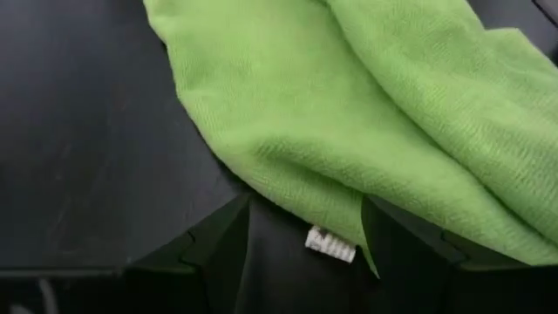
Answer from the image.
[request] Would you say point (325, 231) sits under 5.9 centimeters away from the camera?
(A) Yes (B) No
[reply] (B)
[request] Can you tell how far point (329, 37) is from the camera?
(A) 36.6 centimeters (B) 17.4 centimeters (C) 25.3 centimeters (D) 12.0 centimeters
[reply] (B)
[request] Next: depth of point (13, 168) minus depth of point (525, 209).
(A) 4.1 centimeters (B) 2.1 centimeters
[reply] (A)
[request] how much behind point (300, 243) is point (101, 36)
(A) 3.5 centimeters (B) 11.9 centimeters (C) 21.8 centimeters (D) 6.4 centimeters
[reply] (D)
